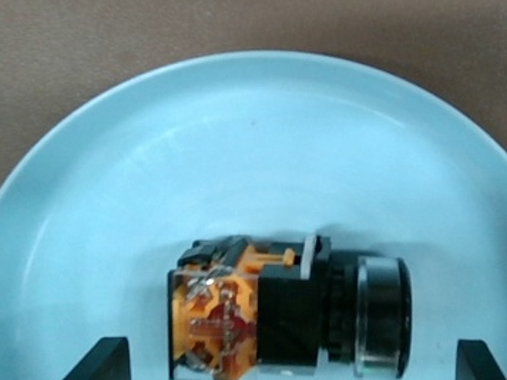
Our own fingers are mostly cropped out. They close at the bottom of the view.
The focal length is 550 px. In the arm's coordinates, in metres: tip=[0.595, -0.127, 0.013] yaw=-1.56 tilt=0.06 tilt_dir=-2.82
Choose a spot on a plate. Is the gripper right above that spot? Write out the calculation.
Plate: at (286, 147)
Spot straight below the gripper: (293, 369)
Gap right in the picture ≈ 0.000 m
Gap up in the picture ≈ 0.065 m
Picture right, in the arm's axes = (cos(yaw), sin(yaw)) = (cos(-1.56), sin(-1.56)) = (0.011, -1.000)
Picture up, in the arm's axes = (-sin(yaw), cos(yaw)) = (1.000, 0.011)
Move = gap right × picture right + gap up × picture up = 0.000 × (0.011, -1.000) + 0.065 × (1.000, 0.011) = (0.065, 0.001) m
Goal = tip + move = (0.595, -0.127) + (0.065, 0.001) = (0.660, -0.126) m
Distance to move = √(0.065² + 0.001²) = 0.065 m
Lined up (within 0.02 m)? 0.065 ≥ 0.02, so no
